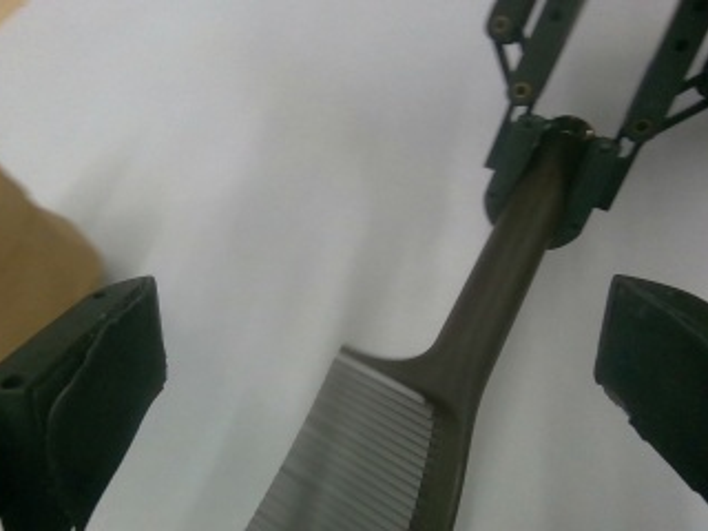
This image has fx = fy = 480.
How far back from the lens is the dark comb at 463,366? approximately 14.0 cm
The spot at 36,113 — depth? approximately 28.3 cm
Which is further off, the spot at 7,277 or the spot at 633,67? the spot at 633,67
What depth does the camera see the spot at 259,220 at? approximately 25.1 cm
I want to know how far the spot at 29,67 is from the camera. approximately 30.4 cm
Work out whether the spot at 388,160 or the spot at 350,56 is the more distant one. the spot at 350,56
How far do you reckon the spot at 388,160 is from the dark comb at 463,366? approximately 16.3 cm
